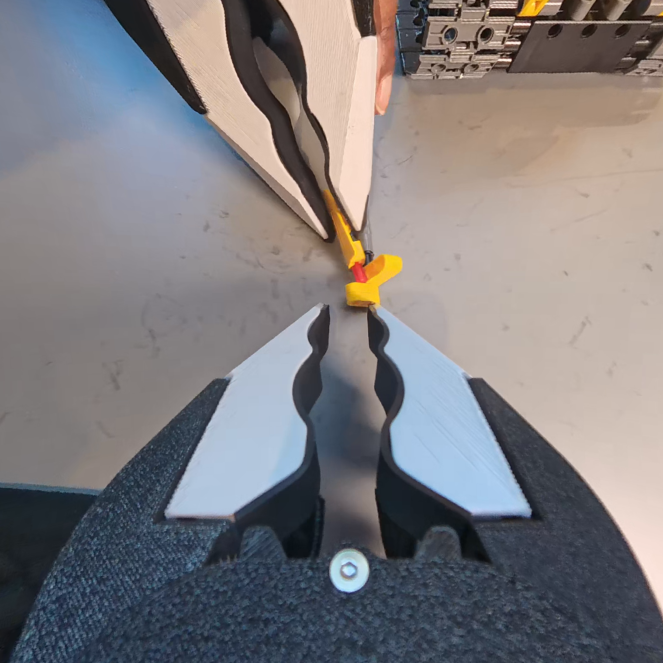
(1) Is point x=279, y=461 in excess of 3 centimeters from the lens? Answer yes or no.
Solution: yes
(2) Camera-to-point x=467, y=40 range? Measure in cm.
Solution: 15.3
(3) How far is point x=386, y=174 from where the picture was taken? Measure in cm.
Solution: 17.4
(4) What's the camera's distance to point x=539, y=406? Measure in cm.
Solution: 14.9
(5) Please report the distance between the lens and point x=568, y=37. Measure in cm.
Solution: 15.6
(6) Range to point x=227, y=424? Measure in cm.
Solution: 8.2
